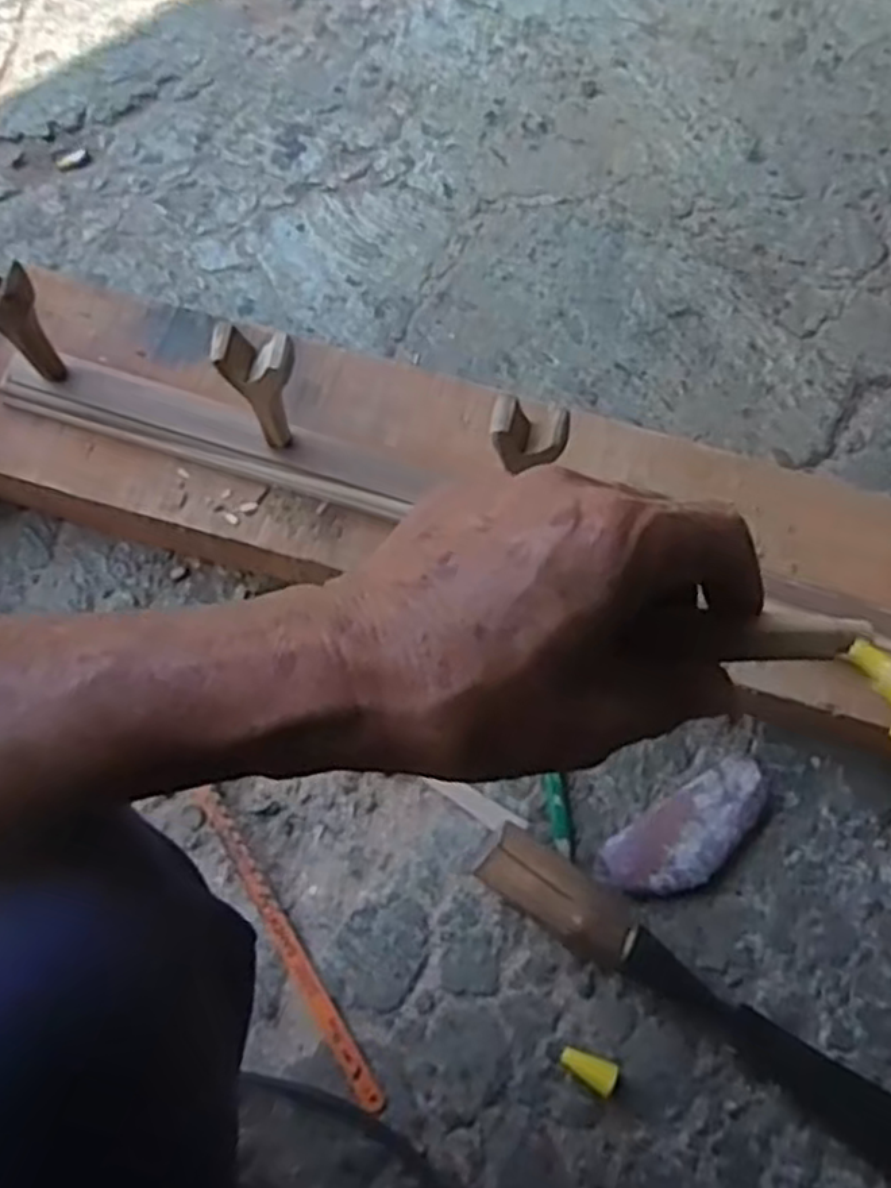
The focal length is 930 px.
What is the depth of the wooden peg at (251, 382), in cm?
52.5
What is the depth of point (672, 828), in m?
0.574
